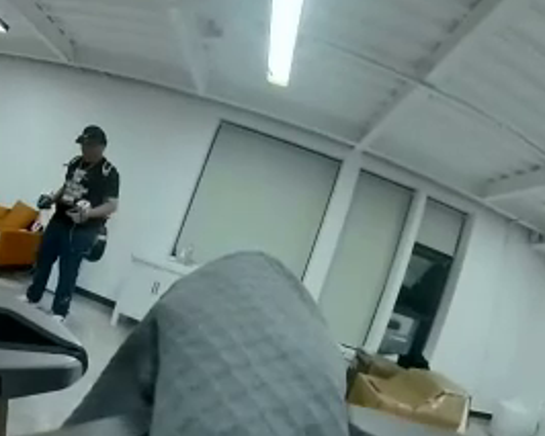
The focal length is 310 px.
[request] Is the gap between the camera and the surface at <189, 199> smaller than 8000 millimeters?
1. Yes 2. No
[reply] 1.
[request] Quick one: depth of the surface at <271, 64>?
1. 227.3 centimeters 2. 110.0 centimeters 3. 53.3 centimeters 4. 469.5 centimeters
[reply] 1.
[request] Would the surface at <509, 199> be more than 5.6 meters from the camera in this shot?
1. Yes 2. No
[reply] 2.
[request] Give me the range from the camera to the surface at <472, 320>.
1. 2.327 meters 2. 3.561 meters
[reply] 2.
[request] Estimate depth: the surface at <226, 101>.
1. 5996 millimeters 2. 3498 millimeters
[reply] 2.
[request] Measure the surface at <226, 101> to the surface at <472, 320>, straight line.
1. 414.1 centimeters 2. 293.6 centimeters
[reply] 1.
